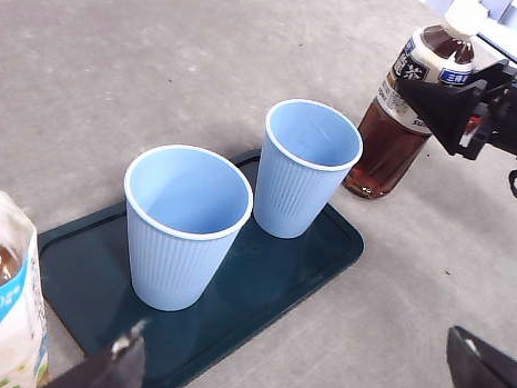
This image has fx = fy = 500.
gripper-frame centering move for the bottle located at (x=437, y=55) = Right by 11.5 cm, up by 5.5 cm
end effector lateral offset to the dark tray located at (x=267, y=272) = Left by 2.7 cm
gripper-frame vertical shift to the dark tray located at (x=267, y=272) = Down by 12.5 cm
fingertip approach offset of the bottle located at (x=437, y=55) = 33.2 cm
